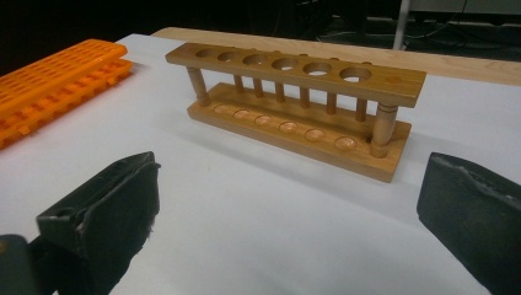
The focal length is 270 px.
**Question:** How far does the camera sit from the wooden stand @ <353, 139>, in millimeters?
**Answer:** Approximately 247 millimeters

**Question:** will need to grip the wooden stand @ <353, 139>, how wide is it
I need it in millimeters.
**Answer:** Approximately 90 millimeters

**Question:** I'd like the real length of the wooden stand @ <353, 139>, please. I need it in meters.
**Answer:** Approximately 0.250 meters

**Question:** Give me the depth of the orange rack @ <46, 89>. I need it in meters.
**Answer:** Approximately 0.365 meters

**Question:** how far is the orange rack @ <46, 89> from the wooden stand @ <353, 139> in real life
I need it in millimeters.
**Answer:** Approximately 406 millimeters

